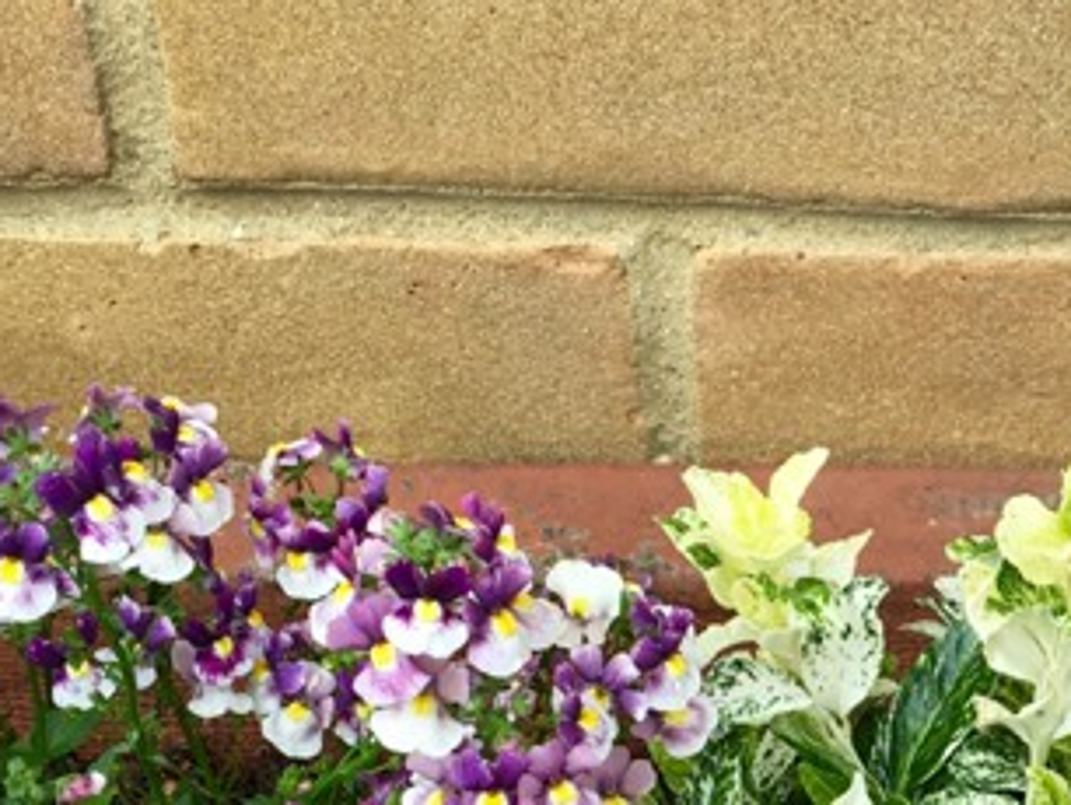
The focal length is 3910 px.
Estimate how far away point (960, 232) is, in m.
0.810
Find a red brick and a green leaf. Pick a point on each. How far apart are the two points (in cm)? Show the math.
Red brick: pixel (698, 57), depth: about 78.0 cm
Green leaf: pixel (929, 712), depth: about 77.3 cm
Difference in the image plane: about 13.9 cm
Depth difference = 78.0 - 77.3 = 0.7 cm
Distance = sqrt(difference in the image plane^2 + depth difference^2) = sqrt(13.9^2 + 0.7^2) = 13.9 cm
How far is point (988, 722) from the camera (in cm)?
76.0
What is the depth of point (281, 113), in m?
0.785
